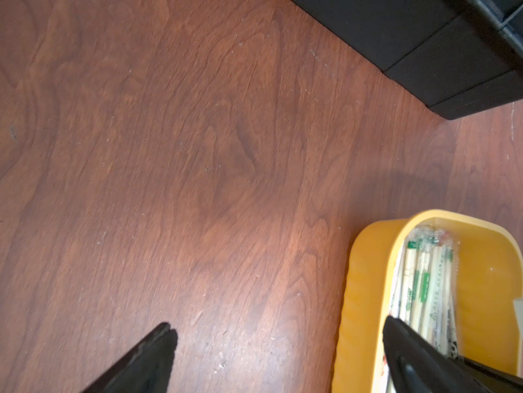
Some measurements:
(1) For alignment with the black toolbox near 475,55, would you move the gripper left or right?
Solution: right
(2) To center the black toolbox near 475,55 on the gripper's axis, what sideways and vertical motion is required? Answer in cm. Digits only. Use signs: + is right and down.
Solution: (16, -11)
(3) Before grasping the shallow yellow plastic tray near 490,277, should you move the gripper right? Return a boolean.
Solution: True
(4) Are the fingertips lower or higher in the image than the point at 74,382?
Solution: Higher
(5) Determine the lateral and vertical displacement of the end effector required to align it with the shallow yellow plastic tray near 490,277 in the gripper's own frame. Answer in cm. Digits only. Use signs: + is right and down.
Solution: (21, 8)
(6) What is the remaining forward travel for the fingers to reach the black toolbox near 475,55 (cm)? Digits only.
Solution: 15
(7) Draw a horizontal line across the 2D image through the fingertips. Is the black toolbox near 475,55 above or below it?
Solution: Above
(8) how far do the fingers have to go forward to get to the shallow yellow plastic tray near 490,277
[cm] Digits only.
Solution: 10
